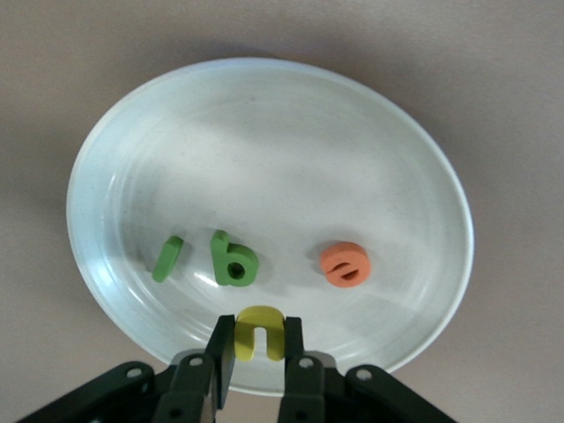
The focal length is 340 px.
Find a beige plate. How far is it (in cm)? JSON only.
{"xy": [263, 150], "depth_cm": 16.4}
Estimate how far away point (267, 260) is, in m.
0.196
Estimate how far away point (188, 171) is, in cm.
17.3
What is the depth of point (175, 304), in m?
0.213
